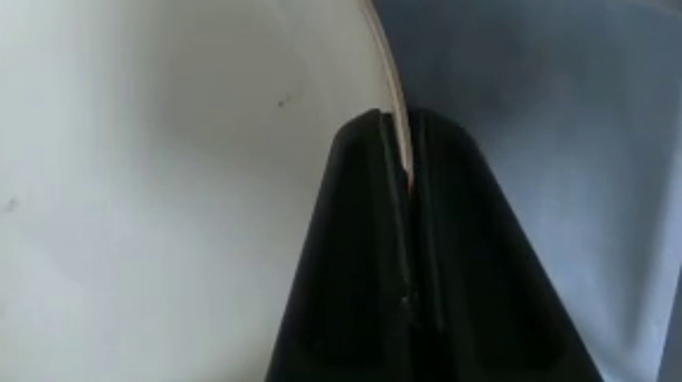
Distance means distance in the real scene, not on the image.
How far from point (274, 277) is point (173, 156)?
3.4cm

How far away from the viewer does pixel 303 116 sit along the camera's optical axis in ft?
0.514

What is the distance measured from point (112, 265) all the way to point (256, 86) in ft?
0.175

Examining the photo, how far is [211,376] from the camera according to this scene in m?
0.169

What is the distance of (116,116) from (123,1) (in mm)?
25

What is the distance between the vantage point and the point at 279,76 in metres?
0.158

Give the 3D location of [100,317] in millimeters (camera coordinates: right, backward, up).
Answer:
(-54, -176, -28)

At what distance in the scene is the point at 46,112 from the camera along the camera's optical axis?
0.571 feet

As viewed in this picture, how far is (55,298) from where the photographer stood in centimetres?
17.9

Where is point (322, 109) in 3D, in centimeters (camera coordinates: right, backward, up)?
(-0.4, -15.5, 1.6)

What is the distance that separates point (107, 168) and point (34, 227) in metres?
0.023

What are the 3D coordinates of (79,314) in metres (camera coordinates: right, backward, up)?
(-0.060, -0.177, -0.028)

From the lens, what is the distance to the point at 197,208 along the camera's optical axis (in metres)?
0.168

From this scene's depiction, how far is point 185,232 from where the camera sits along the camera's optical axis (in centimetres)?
16.9

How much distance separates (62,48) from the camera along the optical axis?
0.560 feet

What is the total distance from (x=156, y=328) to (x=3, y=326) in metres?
0.038

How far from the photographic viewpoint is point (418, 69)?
0.814 meters
